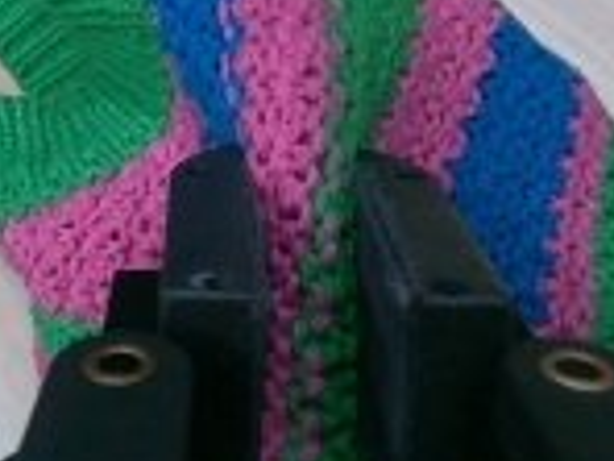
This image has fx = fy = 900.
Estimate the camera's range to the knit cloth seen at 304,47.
The camera is separated from the knit cloth seen at 304,47 by 10.5 centimeters.

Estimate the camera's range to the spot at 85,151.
The camera is separated from the spot at 85,151 by 14.1 centimeters.

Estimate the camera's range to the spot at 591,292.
The camera is separated from the spot at 591,292 by 11.1 centimeters.

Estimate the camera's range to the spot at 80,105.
The camera is separated from the spot at 80,105 by 14.9 centimeters.

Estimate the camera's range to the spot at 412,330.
The camera is separated from the spot at 412,330 by 7.6 centimeters.

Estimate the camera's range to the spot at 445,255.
The camera is separated from the spot at 445,255 by 8.3 centimeters.

